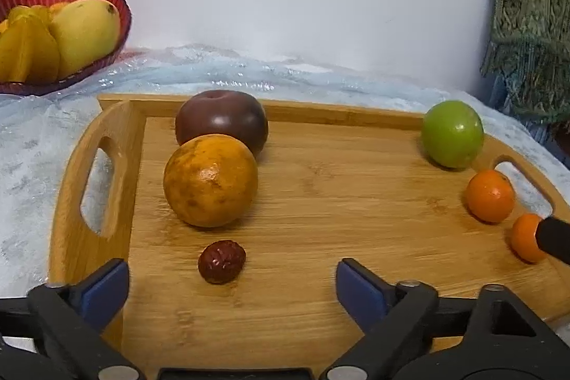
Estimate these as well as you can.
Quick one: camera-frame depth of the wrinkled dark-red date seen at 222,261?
18.3 centimetres
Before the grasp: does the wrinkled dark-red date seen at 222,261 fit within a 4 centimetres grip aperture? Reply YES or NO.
YES
